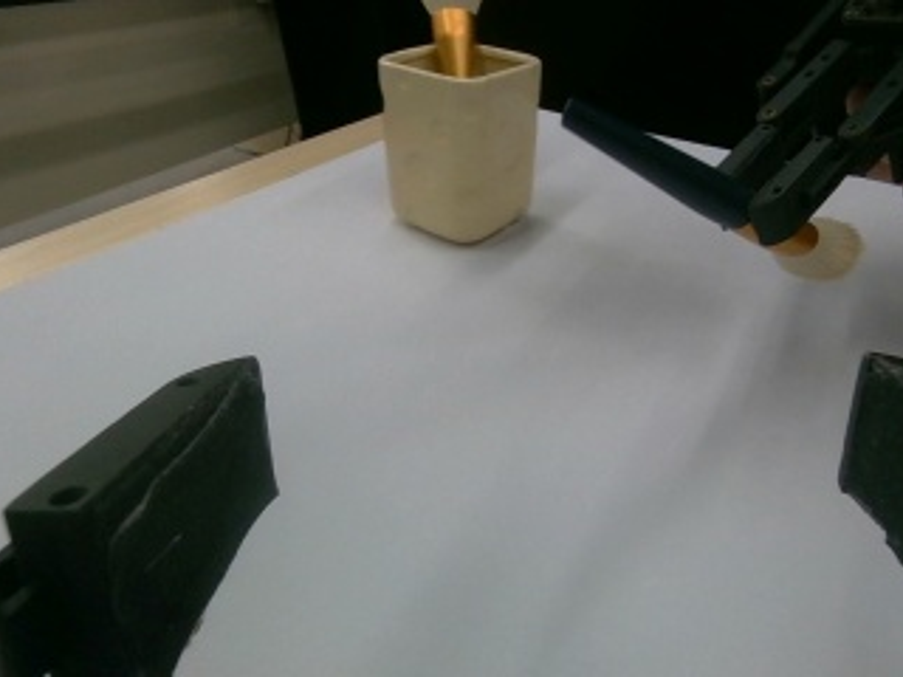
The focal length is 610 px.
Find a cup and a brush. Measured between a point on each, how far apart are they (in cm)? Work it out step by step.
Cup: at (458, 119), depth ≈ 35.4 cm
Brush: at (816, 255), depth ≈ 25.9 cm
Gap across the image ≈ 18.2 cm
Depth gap = 35.4 - 25.9 = 9.5 cm
Total distance = sqrt(gap across the image^2 + depth gap^2) = sqrt(18.2^2 + 9.5^2) = 20.5 cm
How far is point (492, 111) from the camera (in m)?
0.358
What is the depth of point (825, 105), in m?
0.258
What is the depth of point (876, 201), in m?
0.487
